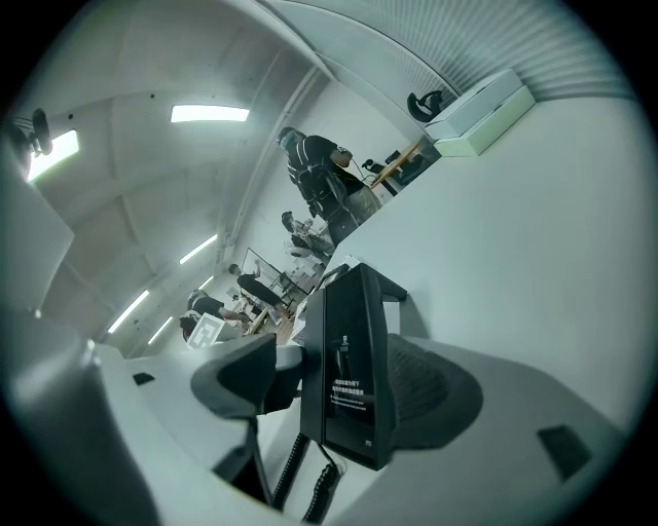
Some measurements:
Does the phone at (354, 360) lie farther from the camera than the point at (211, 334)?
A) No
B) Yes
A)
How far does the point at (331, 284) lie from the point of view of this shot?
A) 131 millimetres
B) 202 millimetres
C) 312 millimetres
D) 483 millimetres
B)
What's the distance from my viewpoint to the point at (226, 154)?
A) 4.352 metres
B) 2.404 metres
B)
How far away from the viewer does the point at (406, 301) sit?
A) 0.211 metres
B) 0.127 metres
A)
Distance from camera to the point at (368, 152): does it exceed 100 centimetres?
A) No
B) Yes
B)
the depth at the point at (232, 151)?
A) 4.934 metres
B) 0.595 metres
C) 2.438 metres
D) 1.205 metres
C)
